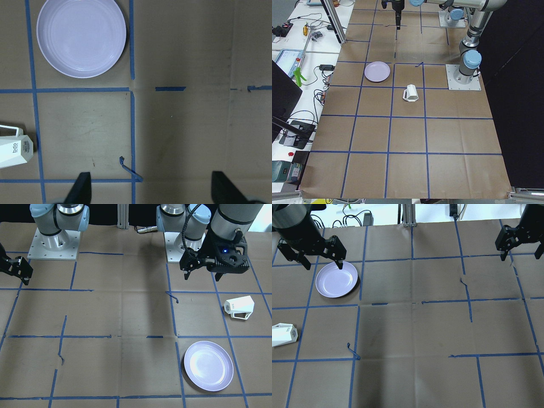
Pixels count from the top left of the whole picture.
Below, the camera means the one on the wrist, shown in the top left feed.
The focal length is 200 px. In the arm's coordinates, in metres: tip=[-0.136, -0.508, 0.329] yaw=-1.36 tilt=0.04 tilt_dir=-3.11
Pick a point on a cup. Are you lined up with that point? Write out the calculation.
Cup: pixel (12, 152)
Spot straight below the gripper: (143, 106)
Offset right in the picture: about -0.294 m
Offset up in the picture: about -0.089 m
Picture right, in the arm's axes = (cos(yaw), sin(yaw)) = (cos(-1.36), sin(-1.36)) = (0.209, -0.978)
Picture up, in the arm's axes = (-sin(yaw), cos(yaw)) = (0.978, 0.209)
Move = offset right * picture right + offset up * picture up = -0.294 * (0.209, -0.978) + (-0.089) * (0.978, 0.209) = (-0.148, 0.269) m
New position = tip + move = (-0.136, -0.508) + (-0.148, 0.269) = (-0.284, -0.239) m
Length of the move = sqrt((-0.148)^2 + 0.269^2) = 0.307 m
Lined up (within 0.02 m)? 0.307 >= 0.02, so no
